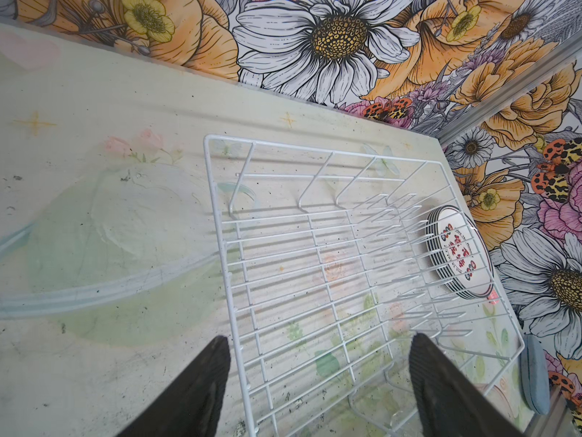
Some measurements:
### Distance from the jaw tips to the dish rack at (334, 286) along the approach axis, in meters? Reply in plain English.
The forward distance from the fingertips along the approach axis to the dish rack at (334, 286) is 0.231 m.

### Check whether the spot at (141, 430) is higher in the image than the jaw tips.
No.

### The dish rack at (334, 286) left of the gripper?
No

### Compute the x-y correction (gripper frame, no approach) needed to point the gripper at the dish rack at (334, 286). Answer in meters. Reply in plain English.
The alignment correction needed for the dish rack at (334, 286) in the end effector's frame is 0.023 m right and 0.182 m down.

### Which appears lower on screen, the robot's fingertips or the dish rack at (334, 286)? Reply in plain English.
In the frame, the robot's fingertips appear lower than the dish rack at (334, 286).

